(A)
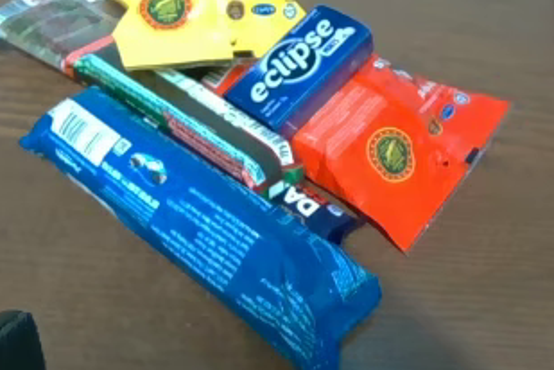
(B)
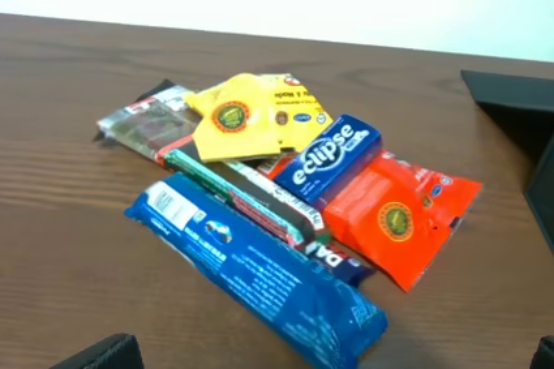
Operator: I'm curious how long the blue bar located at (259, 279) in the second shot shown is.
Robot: 167 millimeters
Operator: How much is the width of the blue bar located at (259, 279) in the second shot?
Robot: 42 millimeters
